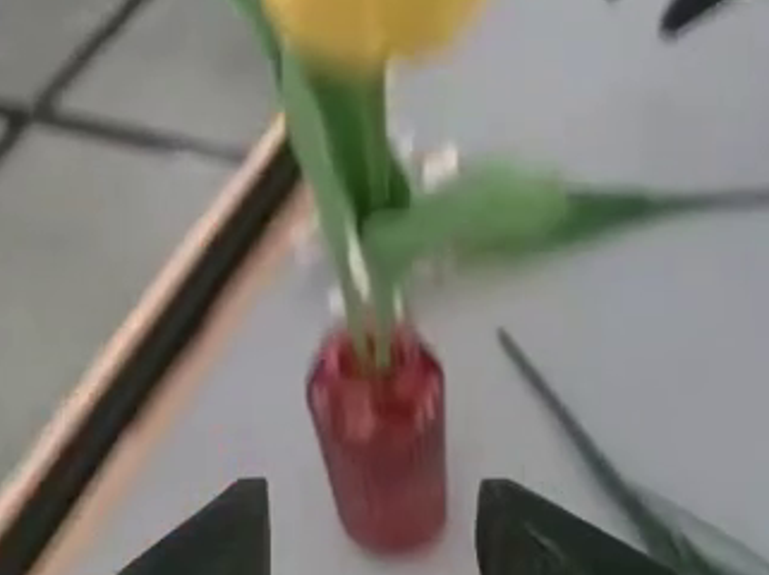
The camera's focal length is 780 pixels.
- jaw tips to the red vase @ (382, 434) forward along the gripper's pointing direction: 15 cm.
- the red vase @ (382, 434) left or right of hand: Right.
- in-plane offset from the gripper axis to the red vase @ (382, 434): Right: 2 cm / down: 5 cm.
